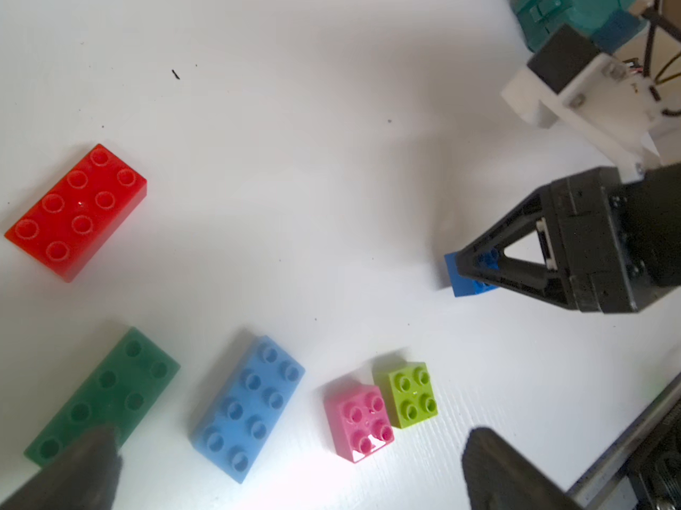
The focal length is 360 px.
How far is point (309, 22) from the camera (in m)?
0.301
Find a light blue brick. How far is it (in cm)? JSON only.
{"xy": [249, 406], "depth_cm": 19.0}
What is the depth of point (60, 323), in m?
0.182
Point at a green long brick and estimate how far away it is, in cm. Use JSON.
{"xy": [105, 395], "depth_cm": 16.5}
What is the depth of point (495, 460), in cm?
8.1
